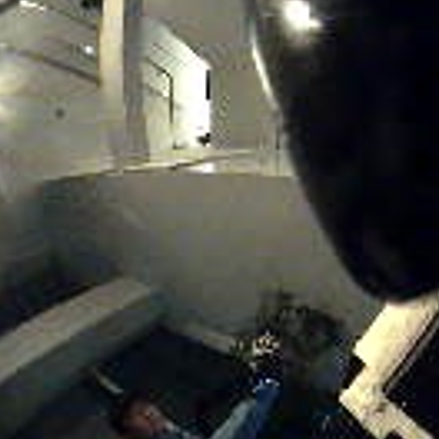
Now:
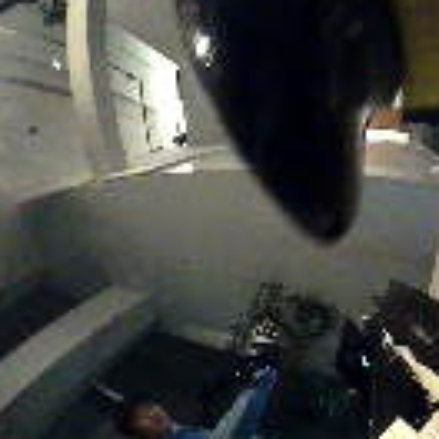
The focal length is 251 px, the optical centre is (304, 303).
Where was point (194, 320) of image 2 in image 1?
[200, 321]
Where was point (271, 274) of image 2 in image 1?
[282, 282]
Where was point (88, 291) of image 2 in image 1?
[95, 278]
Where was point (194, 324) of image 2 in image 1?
[199, 324]
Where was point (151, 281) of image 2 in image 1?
[160, 276]
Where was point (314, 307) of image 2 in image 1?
[322, 320]
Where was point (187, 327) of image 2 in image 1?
[192, 327]
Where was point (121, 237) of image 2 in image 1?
[136, 230]
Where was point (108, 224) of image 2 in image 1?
[124, 215]
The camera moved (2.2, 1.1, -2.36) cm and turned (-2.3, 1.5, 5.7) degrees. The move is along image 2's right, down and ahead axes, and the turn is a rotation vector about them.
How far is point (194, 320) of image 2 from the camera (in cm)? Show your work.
Match in image 1: (200, 321)
Lens distortion: too large to triangulate
Depth by eye ≈ 280.1 cm
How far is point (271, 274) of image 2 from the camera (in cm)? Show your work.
Match in image 1: (282, 282)
Lens distortion: small
With the camera's turn undone = (282, 282) rotated by (2.3, -1.5, -5.7) degrees = (273, 274)
Parallax in x = 273 − 271 = 2 px, too small to triangulate
Depth by eye ≈ 216.5 cm
